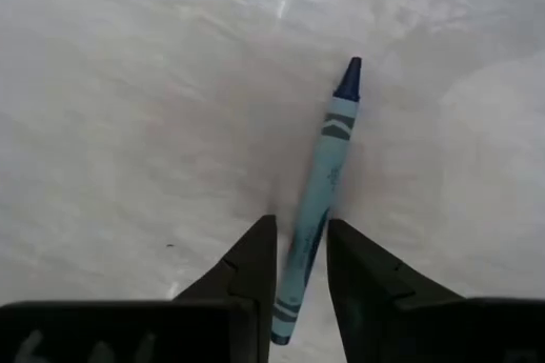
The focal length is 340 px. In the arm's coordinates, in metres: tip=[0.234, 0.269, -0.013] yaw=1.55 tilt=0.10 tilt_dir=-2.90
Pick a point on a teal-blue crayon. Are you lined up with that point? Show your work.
Teal-blue crayon: at (319, 184)
Going straight down, the gripper lands at: (299, 233)
Gap right in the image ≈ 0.005 m
Gap up in the image ≈ 0.020 m
Image right, in the arm's axes = (cos(yaw), sin(yaw)) = (cos(1.55), sin(1.55)) = (0.021, 1.000)
Image up, in the arm's axes = (-sin(yaw), cos(yaw)) = (-1.000, 0.021)
Move = gap right × image right + gap up × image up = 0.005 × (0.021, 1.000) + 0.020 × (-1.000, 0.021) = (-0.020, 0.005) m
Goal = tip + move = (0.234, 0.269) + (-0.020, 0.005) = (0.214, 0.274) m
Length of the move = √((-0.020)² + 0.005²) = 0.021 m
Lined up (within 0.02 m)? 0.021 ≥ 0.02, so no
